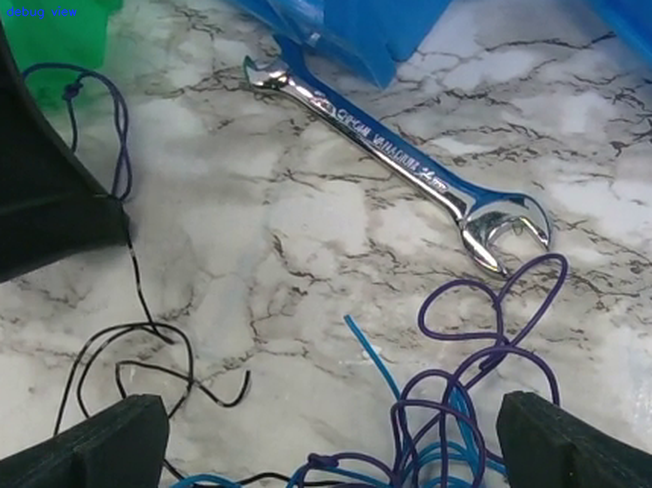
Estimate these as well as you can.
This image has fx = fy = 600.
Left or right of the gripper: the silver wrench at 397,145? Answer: Right
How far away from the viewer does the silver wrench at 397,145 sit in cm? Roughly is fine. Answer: 22 centimeters
